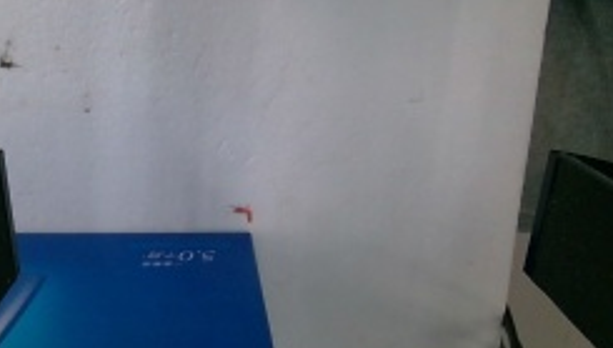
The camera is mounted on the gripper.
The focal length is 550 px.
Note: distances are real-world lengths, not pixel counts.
- pixel [183, 186] to pixel [263, 216] dist: 4.4 centimetres
- pixel [374, 289] to pixel [73, 141] dist: 17.4 centimetres
- distance camera to pixel [263, 216]: 27.9 centimetres
- pixel [73, 141] z-depth: 25.0 centimetres
- pixel [223, 226] z-depth: 27.6 centimetres
- pixel [223, 226]–pixel [258, 36] distance: 9.7 centimetres
